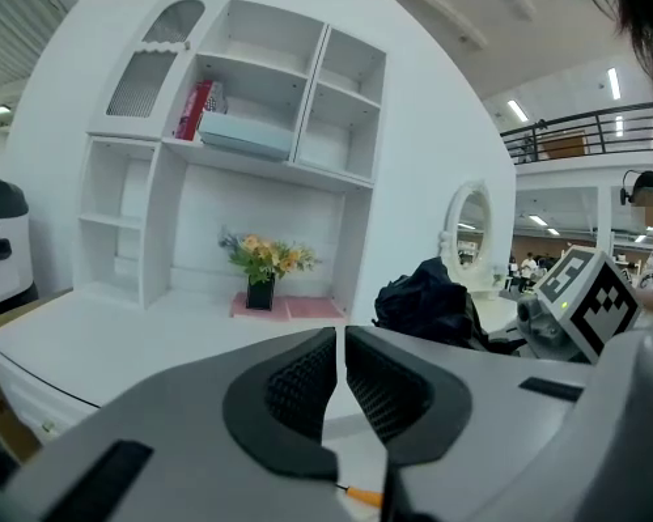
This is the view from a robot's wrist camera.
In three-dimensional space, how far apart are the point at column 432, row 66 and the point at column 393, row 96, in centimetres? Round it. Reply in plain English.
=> Roughly 58 cm.
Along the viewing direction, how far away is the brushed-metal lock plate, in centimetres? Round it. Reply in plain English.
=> I don't see a brushed-metal lock plate.
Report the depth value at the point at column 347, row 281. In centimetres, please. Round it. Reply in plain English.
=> Roughly 77 cm.
